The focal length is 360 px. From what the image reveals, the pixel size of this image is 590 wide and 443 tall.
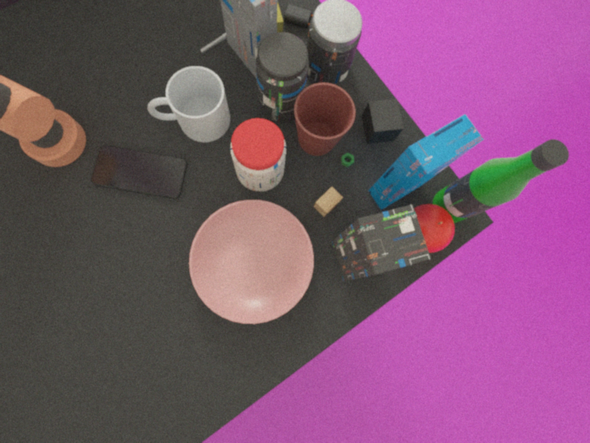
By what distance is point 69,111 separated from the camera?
1.965 feet

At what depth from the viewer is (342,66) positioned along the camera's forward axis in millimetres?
589

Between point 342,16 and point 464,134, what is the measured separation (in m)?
0.265

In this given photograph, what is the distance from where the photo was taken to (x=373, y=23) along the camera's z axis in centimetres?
152.4

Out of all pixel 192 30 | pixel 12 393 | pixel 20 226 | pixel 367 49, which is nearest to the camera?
pixel 12 393

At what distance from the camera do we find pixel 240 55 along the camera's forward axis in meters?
0.630

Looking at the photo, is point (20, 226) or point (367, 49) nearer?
point (20, 226)

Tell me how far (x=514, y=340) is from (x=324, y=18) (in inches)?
50.62

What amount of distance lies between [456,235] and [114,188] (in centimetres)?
56.2

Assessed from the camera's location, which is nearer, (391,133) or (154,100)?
(154,100)

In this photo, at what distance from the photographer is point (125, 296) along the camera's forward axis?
1.790ft

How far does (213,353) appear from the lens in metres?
0.538

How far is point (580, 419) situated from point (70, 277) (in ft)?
5.321

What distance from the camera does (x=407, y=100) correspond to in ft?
4.793

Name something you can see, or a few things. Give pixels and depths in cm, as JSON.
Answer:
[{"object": "box", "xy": [425, 160], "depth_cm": 42.5}, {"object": "bottle", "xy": [498, 180], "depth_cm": 44.8}, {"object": "charger", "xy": [298, 15], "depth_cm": 64.3}, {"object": "jar", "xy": [332, 40], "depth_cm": 53.3}]

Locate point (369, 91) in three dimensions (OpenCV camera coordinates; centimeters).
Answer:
(13.2, -23.2, 64.3)

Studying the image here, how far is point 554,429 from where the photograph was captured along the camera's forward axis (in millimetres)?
1241

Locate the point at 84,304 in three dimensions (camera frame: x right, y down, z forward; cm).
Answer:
(-31.5, 12.4, 53.9)
